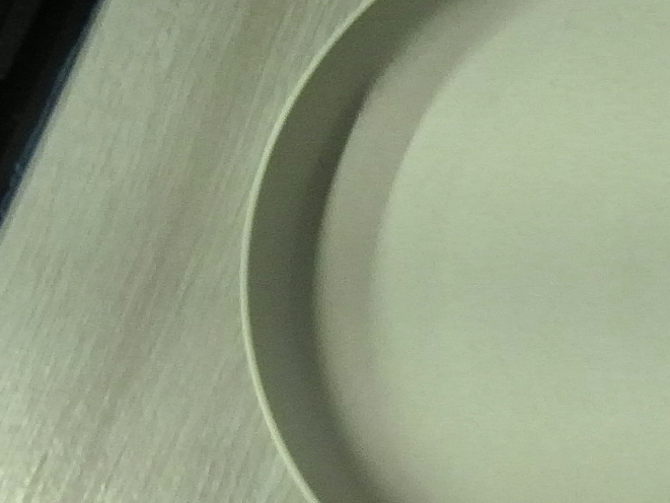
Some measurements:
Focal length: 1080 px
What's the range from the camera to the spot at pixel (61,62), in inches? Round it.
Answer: 16 in
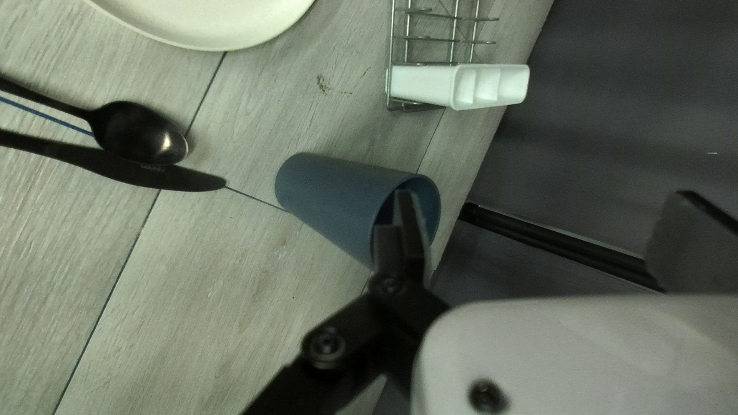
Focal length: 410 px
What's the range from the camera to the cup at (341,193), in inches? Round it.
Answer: 13 in
